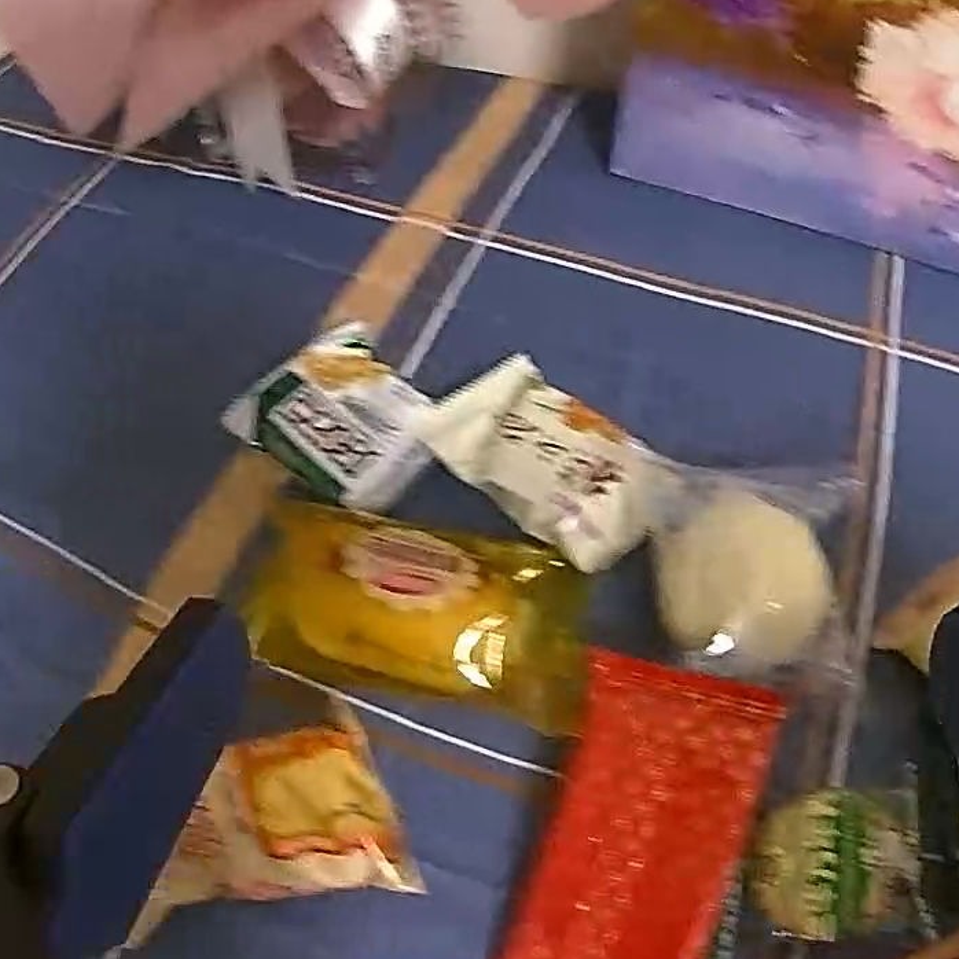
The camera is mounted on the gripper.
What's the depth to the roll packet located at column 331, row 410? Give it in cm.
~29.4cm.
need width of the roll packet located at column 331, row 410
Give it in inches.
~2.1in.
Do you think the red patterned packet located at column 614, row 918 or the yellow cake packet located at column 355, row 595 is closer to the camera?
The red patterned packet.
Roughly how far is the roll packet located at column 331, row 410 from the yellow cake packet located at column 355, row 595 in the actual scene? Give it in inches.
~3.2in.
